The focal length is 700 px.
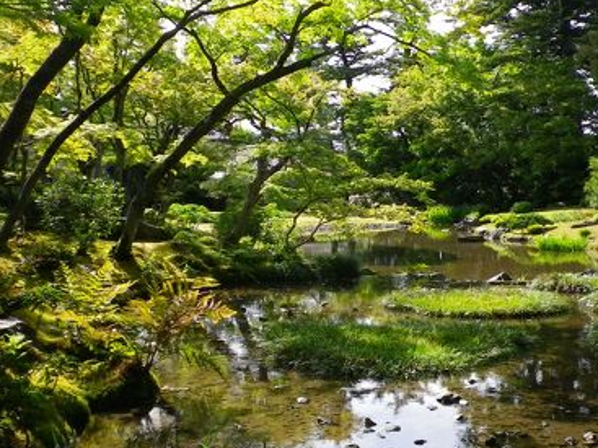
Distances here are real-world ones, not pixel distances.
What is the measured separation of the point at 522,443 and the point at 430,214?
101 feet

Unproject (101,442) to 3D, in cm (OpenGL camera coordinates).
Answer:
(-185, -208, -696)

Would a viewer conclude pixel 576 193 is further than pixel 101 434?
Yes

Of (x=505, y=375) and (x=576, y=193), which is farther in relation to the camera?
(x=576, y=193)

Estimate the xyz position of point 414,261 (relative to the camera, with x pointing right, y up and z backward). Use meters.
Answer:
(3.85, -1.25, -22.99)

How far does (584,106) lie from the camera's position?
34.4 metres

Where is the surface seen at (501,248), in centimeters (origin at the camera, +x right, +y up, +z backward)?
(768, -94, -2592)

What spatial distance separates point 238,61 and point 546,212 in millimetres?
18513

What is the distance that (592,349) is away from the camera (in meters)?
10.5

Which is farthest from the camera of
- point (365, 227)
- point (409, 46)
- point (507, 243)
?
point (365, 227)

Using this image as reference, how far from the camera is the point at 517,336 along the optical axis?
35.9 ft

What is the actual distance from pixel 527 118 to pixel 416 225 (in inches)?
755

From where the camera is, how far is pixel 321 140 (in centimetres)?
2061

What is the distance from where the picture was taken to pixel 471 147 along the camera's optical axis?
119 feet

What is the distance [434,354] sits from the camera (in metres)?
9.71

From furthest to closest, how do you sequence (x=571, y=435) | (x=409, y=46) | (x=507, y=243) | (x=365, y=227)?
(x=365, y=227) > (x=507, y=243) > (x=409, y=46) > (x=571, y=435)

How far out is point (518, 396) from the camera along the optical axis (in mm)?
8332

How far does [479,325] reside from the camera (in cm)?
1175

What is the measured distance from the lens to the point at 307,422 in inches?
300

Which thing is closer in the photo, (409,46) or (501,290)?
(409,46)

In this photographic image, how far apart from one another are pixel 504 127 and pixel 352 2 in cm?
2473

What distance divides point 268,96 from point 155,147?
267 inches

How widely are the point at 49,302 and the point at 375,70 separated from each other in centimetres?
3603
